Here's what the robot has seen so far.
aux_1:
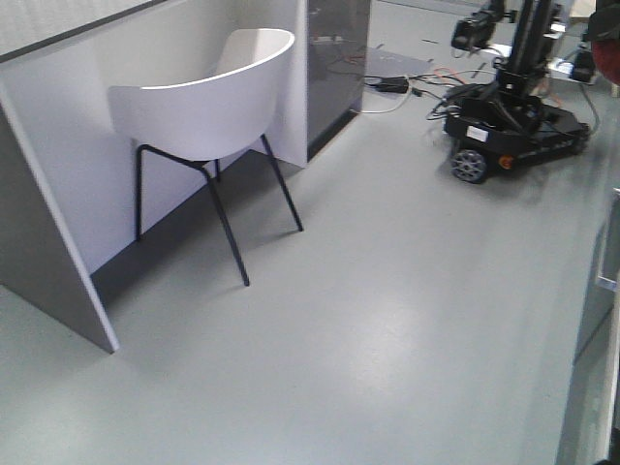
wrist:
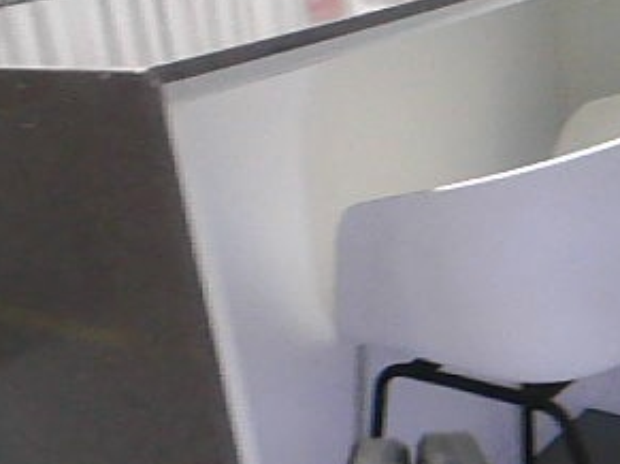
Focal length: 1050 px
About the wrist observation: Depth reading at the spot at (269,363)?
In camera coordinates, the spot at (269,363) has a depth of 1.3m.
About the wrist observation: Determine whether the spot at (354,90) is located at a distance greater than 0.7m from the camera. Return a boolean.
True
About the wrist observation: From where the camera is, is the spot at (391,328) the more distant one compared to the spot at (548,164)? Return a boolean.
True
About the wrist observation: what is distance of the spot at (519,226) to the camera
The camera depth at the spot at (519,226) is 1.1m.
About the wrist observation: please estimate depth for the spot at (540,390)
The spot at (540,390) sits 1.3m from the camera.
